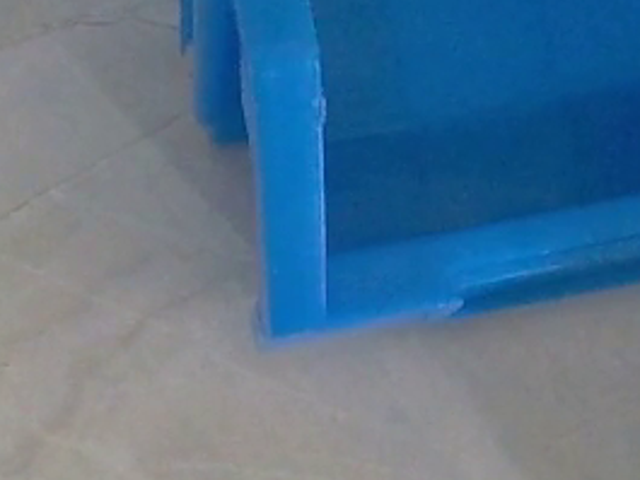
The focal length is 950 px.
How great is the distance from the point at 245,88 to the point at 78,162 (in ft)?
0.365

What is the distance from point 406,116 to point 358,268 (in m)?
0.078

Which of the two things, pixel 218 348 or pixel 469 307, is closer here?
pixel 469 307

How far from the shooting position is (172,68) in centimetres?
26.6

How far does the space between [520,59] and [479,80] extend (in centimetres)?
1.3

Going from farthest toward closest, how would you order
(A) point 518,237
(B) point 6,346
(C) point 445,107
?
(C) point 445,107, (B) point 6,346, (A) point 518,237

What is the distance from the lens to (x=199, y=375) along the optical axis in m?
0.247

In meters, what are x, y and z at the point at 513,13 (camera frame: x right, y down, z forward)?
(0.051, -0.061, 0.279)

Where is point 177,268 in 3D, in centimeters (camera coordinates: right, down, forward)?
(-3.8, 0.8, 25.3)

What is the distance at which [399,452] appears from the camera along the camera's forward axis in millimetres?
250

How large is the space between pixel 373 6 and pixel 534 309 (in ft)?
0.308

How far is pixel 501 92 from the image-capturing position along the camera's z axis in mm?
273

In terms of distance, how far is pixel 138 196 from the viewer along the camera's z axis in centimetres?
25.6

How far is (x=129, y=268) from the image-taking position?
251 millimetres

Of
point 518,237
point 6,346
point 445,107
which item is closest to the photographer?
point 518,237

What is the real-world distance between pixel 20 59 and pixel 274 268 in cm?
11.9

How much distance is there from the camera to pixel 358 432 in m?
0.250

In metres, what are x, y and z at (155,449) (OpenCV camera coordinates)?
(-0.043, 0.055, 0.241)

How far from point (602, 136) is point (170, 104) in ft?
0.382

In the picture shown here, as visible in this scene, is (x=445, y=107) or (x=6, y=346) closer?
(x=6, y=346)

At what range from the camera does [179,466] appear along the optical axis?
0.791 feet

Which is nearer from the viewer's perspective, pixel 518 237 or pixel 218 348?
pixel 518 237

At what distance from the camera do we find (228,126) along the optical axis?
0.249m
